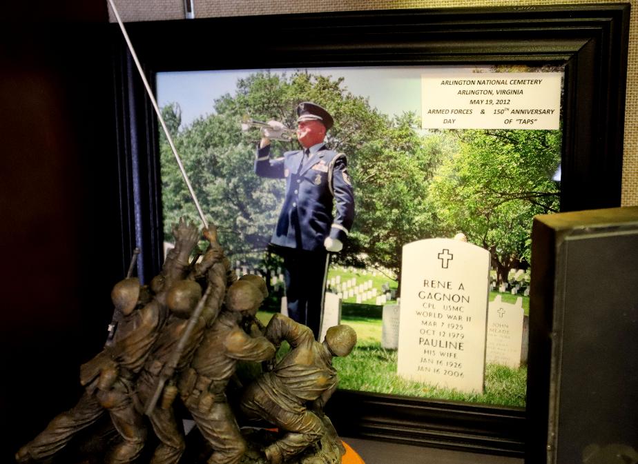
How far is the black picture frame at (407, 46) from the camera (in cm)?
35.9
